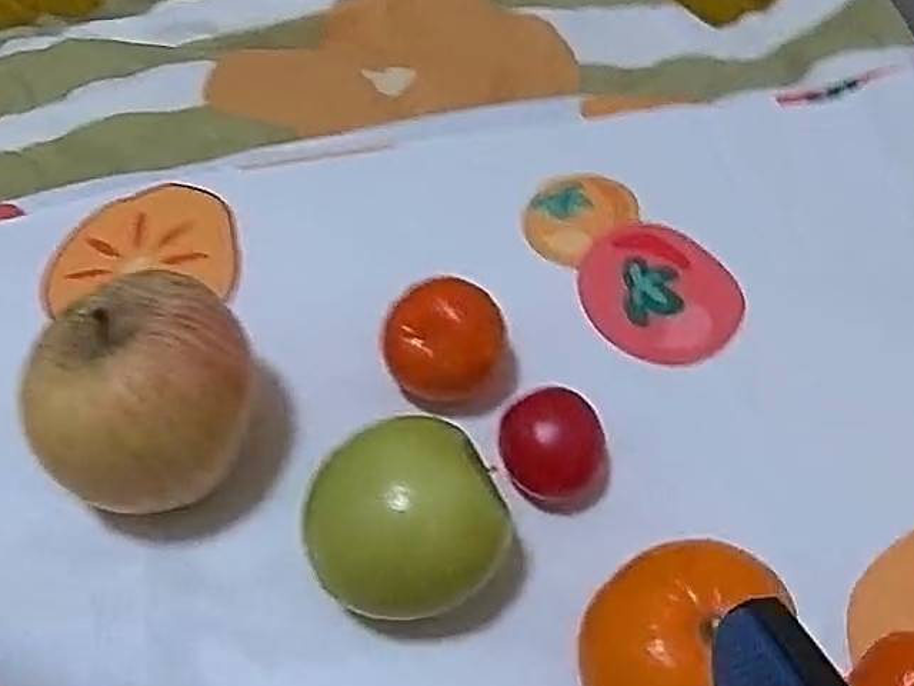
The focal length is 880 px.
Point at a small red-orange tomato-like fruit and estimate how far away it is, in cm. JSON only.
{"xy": [444, 339], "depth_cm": 26.1}
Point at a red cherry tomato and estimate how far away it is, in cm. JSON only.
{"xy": [553, 439], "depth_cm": 24.3}
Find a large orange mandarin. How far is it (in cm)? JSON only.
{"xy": [669, 652], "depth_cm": 18.5}
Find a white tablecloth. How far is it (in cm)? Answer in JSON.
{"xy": [129, 612], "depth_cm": 25.5}
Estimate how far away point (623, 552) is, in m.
0.243
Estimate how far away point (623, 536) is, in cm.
24.6
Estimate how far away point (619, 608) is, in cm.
19.9
